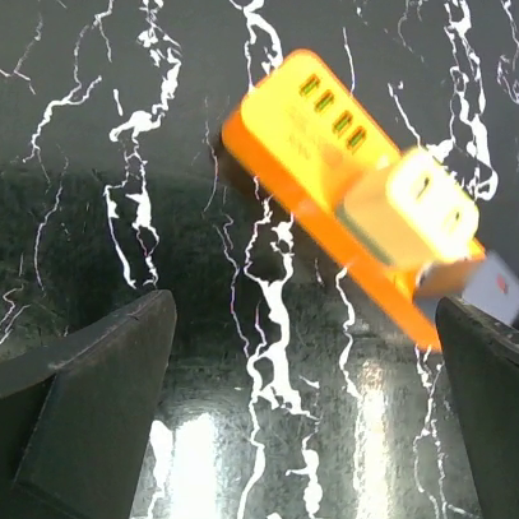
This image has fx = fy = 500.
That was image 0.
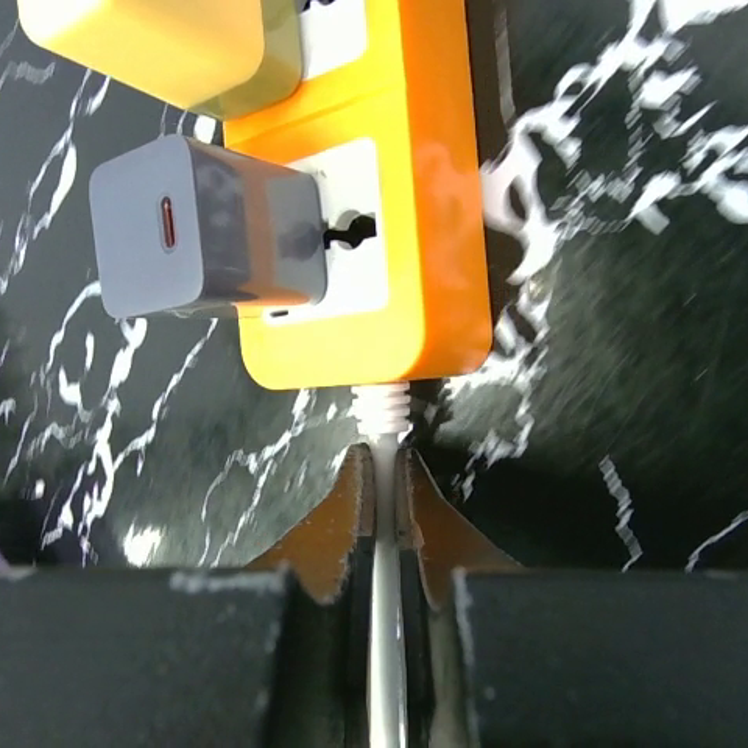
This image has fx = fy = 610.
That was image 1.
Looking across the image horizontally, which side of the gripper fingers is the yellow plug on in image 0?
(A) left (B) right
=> B
